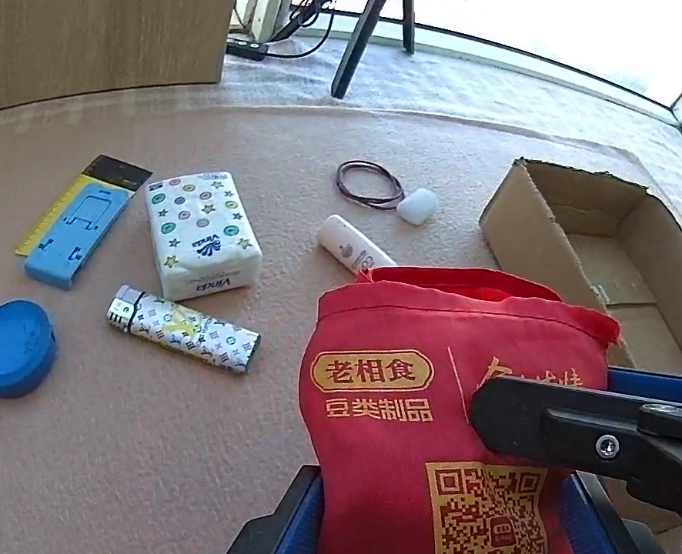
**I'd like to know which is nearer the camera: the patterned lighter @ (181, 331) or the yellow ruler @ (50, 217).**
The patterned lighter is closest.

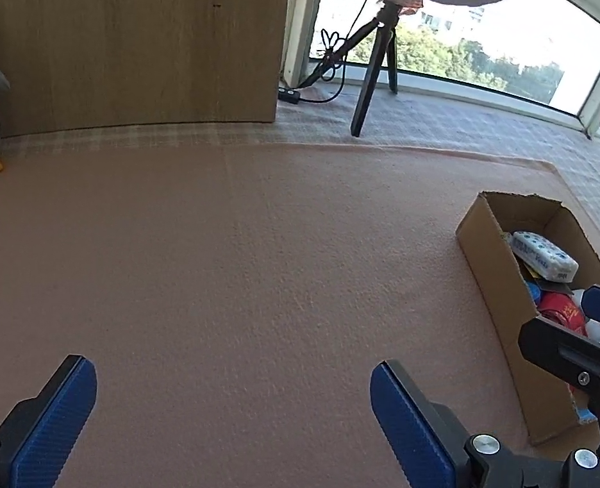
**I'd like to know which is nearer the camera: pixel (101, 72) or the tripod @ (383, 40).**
Pixel (101, 72) is closest.

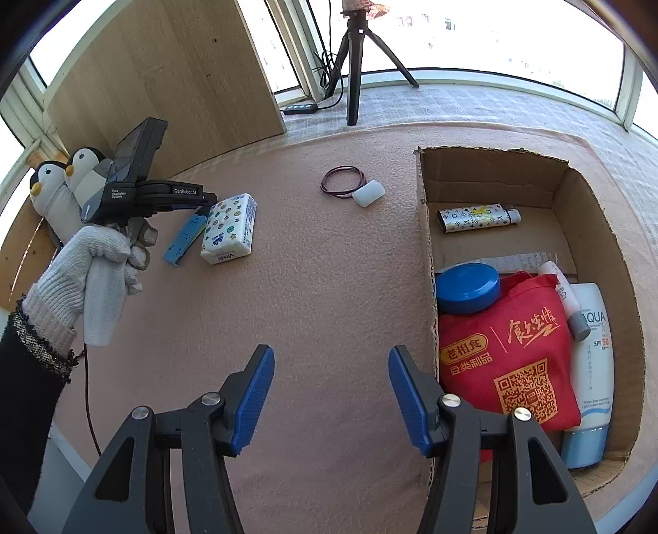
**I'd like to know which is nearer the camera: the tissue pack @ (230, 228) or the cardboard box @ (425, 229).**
The cardboard box is closest.

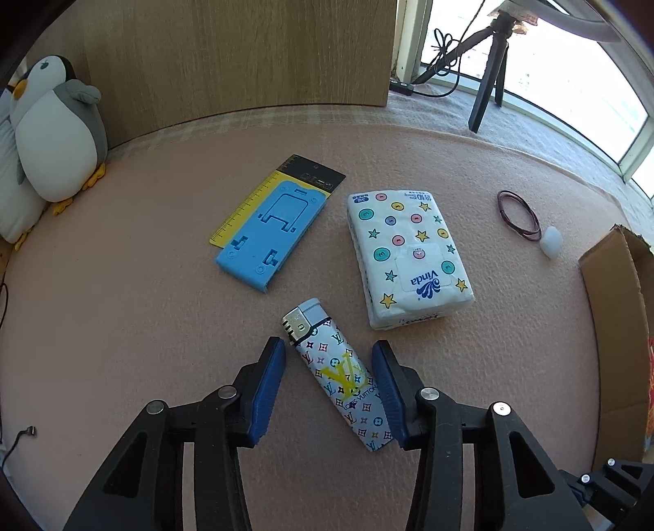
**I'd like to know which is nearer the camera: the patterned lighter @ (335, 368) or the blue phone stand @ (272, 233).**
The patterned lighter is closest.

